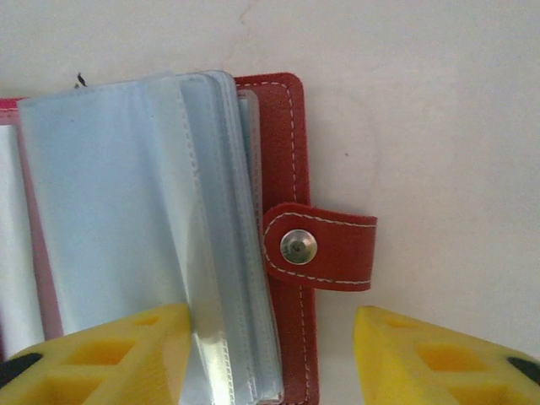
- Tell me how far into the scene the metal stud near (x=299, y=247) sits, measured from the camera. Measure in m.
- Somewhere near 0.09 m.
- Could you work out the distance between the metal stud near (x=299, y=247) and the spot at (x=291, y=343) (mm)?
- Around 34 mm, point to point.
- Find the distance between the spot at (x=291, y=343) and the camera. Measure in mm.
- About 101 mm.
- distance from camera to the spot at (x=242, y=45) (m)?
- Somewhere near 0.10 m.
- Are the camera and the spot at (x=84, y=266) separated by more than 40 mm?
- Yes
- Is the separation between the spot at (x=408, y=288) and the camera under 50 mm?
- No
